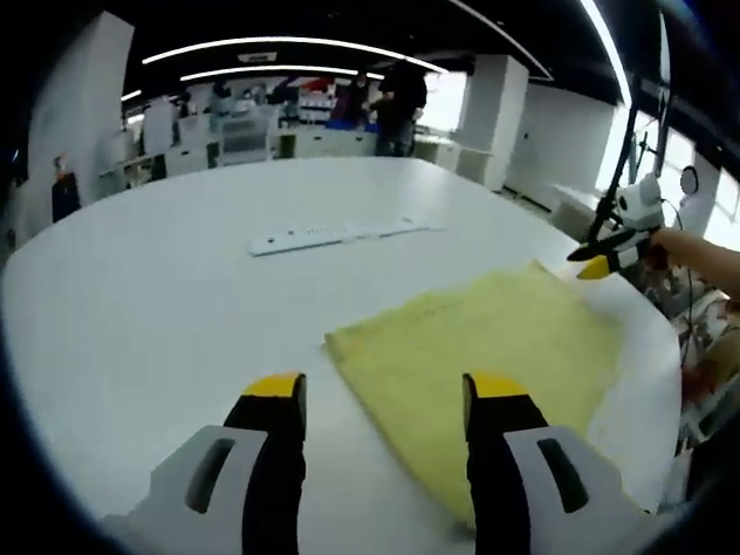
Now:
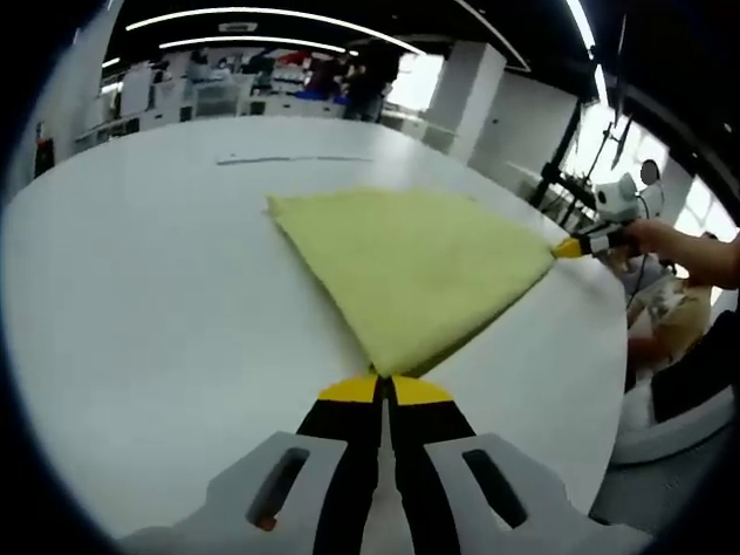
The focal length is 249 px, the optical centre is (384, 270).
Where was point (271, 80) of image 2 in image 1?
[297, 109]
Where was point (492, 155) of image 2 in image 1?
[527, 173]
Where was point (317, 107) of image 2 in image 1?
[349, 137]
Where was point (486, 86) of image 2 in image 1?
[513, 100]
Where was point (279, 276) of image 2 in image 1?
[382, 479]
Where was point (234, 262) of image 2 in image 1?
[322, 464]
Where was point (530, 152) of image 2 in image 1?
[568, 168]
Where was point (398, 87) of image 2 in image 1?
[428, 110]
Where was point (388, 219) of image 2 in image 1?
[485, 357]
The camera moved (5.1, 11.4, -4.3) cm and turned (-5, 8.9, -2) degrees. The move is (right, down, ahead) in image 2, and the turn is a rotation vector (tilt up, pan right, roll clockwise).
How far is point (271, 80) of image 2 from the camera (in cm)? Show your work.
In image 1: (297, 109)
Lens distortion: too large to triangulate
Depth ≈ 385.5 cm
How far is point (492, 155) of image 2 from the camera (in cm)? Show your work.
In image 1: (527, 173)
Lens distortion: too large to triangulate
Depth ≈ 437.5 cm
